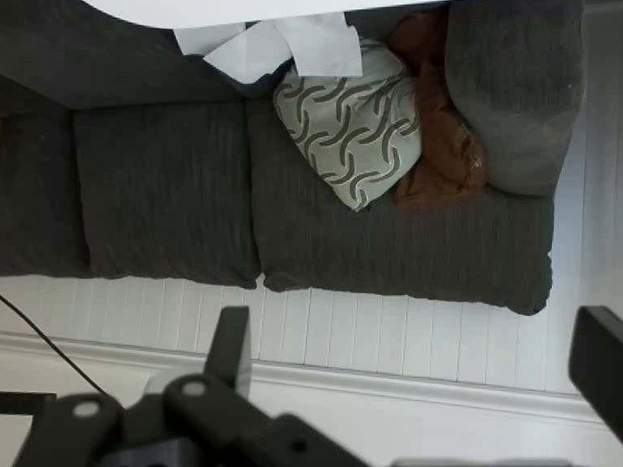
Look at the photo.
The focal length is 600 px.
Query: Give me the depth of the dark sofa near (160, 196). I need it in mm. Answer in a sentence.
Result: The estimated depth of the dark sofa near (160, 196) from the camera is 1775 mm.
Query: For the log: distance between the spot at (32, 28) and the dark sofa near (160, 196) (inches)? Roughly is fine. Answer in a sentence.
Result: The distance of the spot at (32, 28) from the dark sofa near (160, 196) is about 24 in.
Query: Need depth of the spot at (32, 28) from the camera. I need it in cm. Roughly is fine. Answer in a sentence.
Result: The distance from the camera to the spot at (32, 28) is 128 cm.
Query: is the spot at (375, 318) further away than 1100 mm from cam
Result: Yep
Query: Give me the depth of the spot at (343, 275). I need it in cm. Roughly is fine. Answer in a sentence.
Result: The distance from the camera to the spot at (343, 275) is 167 cm.
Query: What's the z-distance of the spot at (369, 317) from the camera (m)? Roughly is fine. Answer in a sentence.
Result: The range from the camera to the spot at (369, 317) is 1.86 m.
